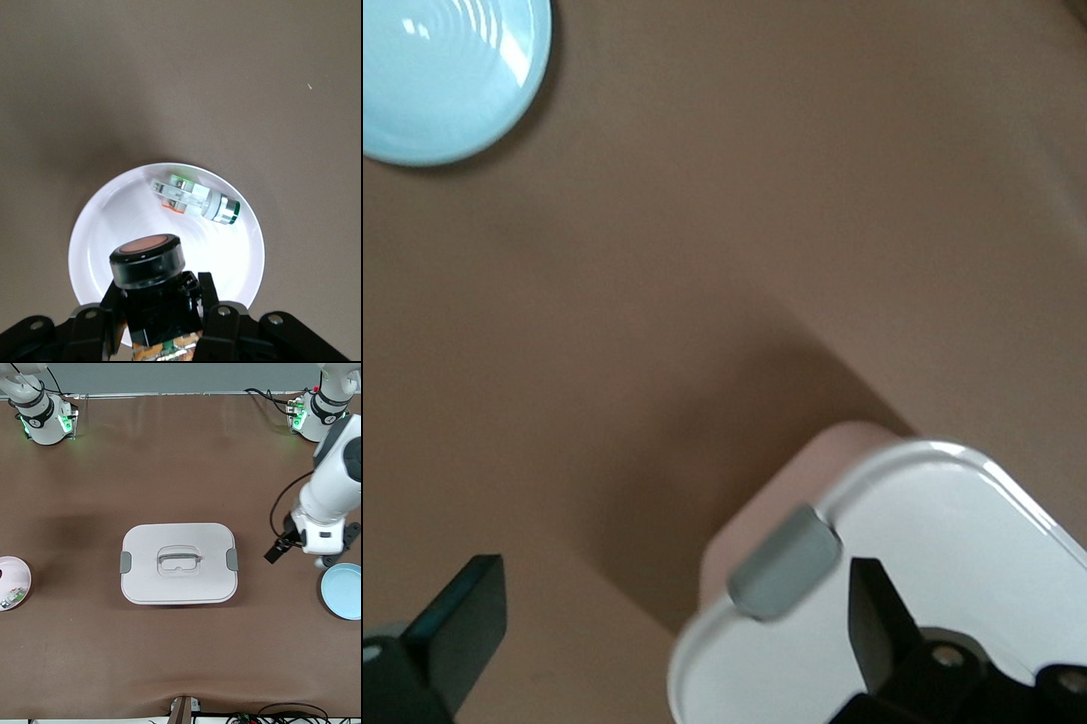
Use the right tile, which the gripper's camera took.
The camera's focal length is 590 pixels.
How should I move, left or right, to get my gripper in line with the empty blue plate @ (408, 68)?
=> Left.
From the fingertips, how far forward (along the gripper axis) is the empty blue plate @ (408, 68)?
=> 9.7 in.
